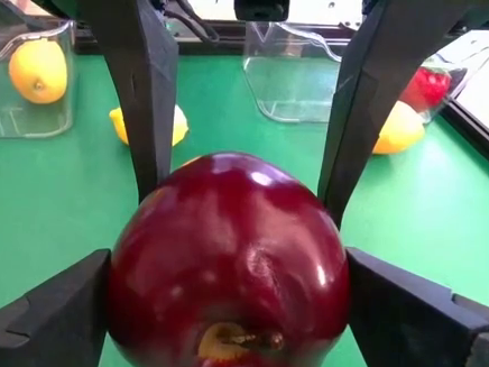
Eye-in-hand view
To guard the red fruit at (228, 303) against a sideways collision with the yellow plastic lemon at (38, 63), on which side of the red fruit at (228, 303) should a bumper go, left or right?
left
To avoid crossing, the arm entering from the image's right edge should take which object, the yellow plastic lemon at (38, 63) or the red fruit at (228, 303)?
the red fruit
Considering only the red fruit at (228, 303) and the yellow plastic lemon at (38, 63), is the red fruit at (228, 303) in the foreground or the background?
the foreground
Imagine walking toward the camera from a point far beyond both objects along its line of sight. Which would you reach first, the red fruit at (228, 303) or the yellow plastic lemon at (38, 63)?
the yellow plastic lemon
